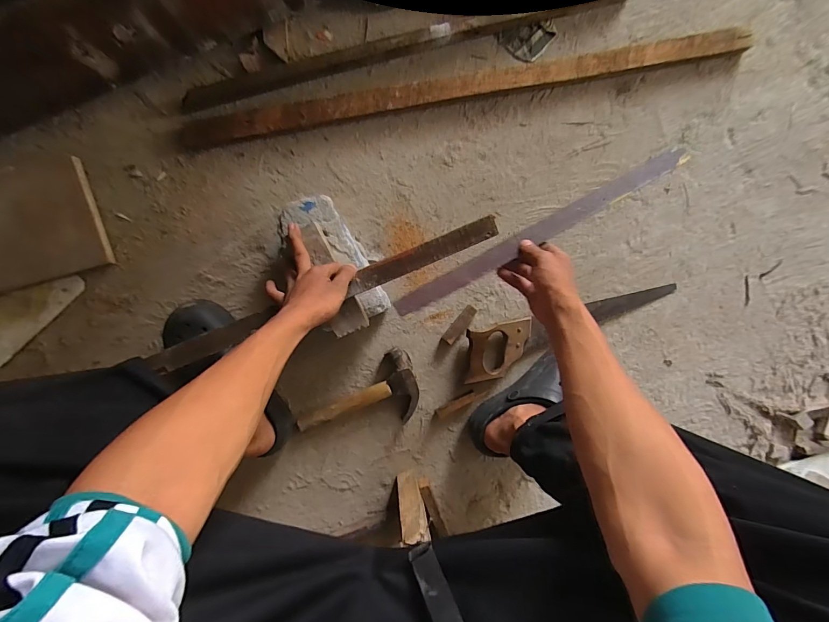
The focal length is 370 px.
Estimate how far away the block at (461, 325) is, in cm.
66.7
